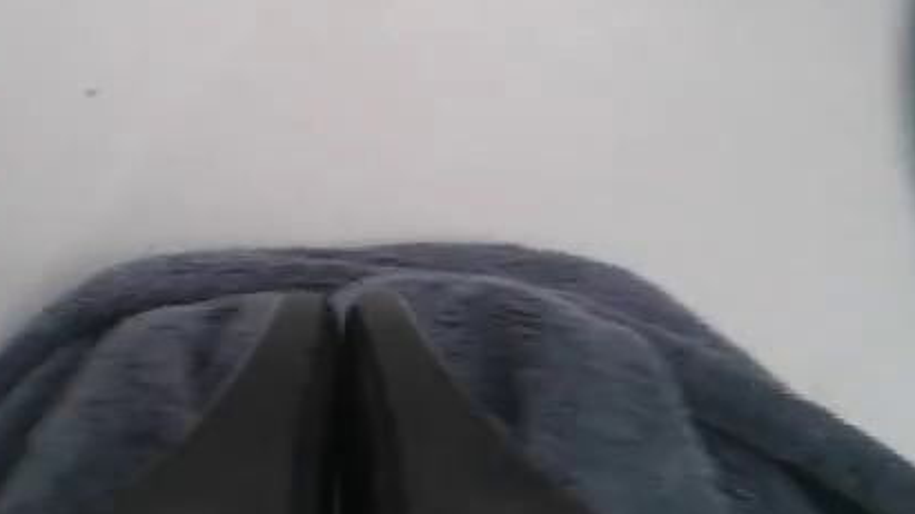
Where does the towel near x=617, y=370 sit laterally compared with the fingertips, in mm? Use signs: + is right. 43
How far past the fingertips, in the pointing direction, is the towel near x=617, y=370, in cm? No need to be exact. 4
